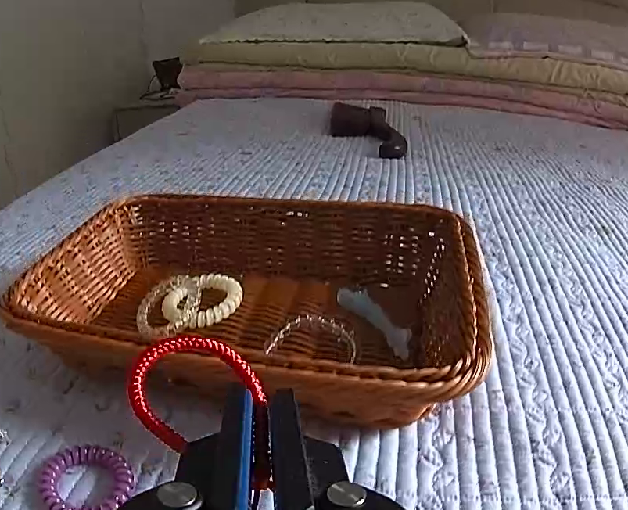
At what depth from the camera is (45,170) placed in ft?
4.772

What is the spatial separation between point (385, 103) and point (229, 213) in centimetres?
82.1

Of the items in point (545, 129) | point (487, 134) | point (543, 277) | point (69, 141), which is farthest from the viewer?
point (69, 141)

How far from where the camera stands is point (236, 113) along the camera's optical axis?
1.003 m

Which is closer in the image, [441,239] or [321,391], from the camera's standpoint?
[321,391]

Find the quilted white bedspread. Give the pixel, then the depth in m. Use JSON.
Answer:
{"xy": [616, 304], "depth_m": 0.352}

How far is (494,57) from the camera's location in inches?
41.85

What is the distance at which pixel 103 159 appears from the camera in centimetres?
73.5

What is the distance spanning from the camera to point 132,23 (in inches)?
71.63

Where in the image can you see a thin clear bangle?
(311,335)

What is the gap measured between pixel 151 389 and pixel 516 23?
1285mm

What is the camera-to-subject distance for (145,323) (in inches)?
11.87

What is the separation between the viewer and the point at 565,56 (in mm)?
1031

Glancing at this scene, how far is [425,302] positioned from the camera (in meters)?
0.339

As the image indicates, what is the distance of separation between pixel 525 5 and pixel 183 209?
1573 millimetres

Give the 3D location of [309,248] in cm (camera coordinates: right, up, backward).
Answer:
(-0.4, 0.5, -37.0)

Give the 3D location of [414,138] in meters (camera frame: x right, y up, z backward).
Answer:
(0.176, 0.203, -0.809)

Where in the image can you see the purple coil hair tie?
[88,484]

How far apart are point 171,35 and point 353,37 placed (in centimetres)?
113.7

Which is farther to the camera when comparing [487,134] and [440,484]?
[487,134]

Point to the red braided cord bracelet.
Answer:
(186, 375)

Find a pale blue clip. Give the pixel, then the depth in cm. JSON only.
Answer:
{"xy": [378, 324], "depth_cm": 29.6}
